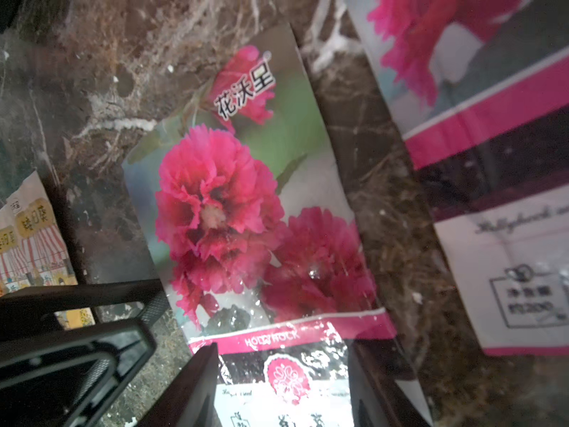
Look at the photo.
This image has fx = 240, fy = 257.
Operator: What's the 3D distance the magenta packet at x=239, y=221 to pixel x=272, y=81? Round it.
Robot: Approx. 5 cm
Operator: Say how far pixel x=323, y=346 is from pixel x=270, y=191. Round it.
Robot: Approx. 6 cm
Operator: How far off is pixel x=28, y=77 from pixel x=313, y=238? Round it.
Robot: Approx. 25 cm
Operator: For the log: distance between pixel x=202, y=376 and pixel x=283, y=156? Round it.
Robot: Approx. 7 cm
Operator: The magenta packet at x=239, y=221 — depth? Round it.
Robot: Approx. 10 cm
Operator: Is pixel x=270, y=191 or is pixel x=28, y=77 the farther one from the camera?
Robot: Pixel x=28, y=77
